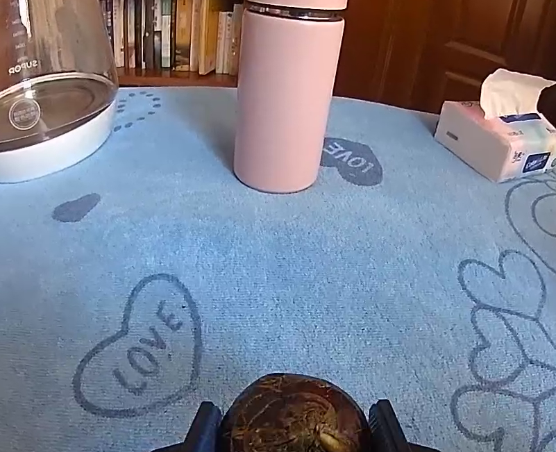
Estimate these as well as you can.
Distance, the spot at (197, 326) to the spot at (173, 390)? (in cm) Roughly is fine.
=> 4 cm
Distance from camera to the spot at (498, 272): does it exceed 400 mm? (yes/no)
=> no
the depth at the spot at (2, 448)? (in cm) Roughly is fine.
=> 13 cm
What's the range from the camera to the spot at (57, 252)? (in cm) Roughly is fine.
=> 23 cm
